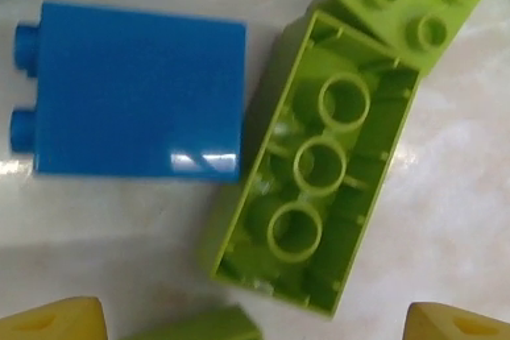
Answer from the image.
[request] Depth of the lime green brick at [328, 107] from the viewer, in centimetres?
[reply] 12.8
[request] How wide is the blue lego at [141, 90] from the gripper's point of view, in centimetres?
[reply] 3.8
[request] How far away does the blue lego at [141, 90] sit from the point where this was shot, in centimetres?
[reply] 9.7
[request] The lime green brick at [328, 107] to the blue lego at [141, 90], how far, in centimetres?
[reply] 5.0
